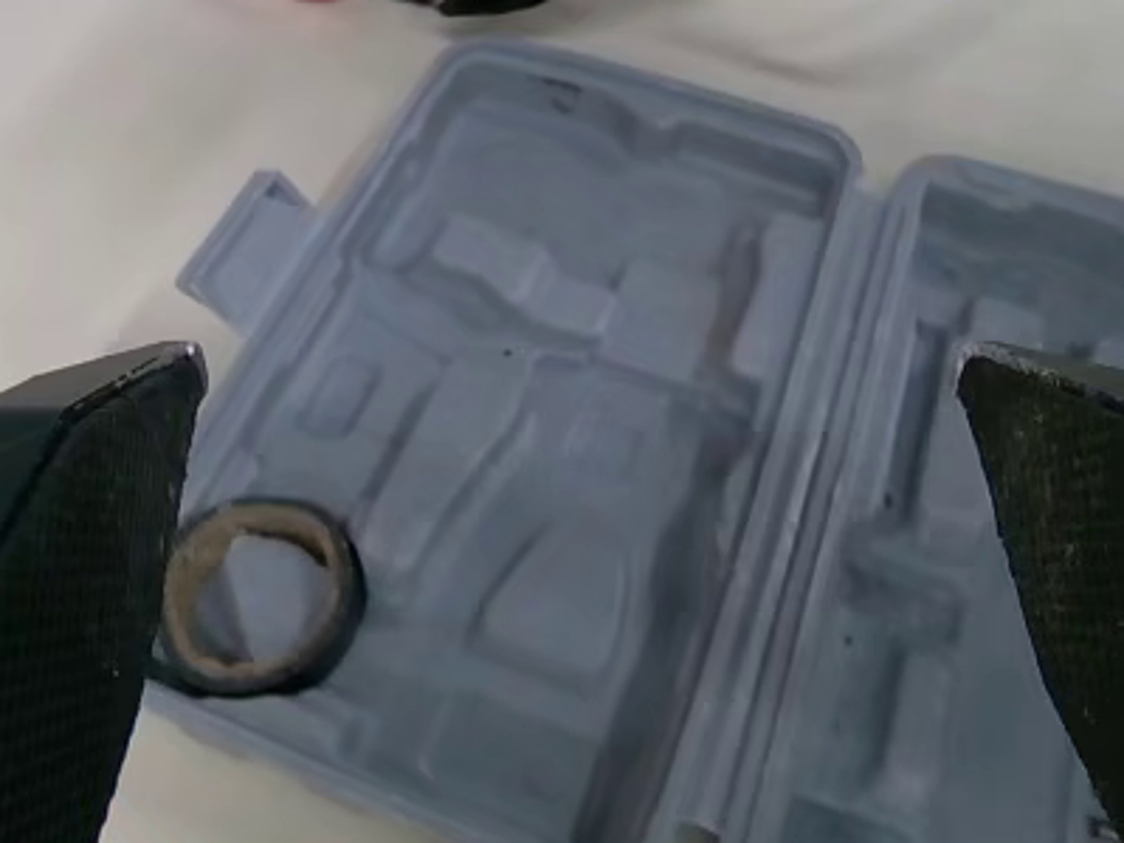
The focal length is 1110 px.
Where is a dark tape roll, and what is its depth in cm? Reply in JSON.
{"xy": [305, 528], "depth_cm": 23.5}
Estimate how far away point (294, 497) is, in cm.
24.5
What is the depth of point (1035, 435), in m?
0.091
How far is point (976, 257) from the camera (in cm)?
27.3
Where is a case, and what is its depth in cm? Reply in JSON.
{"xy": [607, 359], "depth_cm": 26.6}
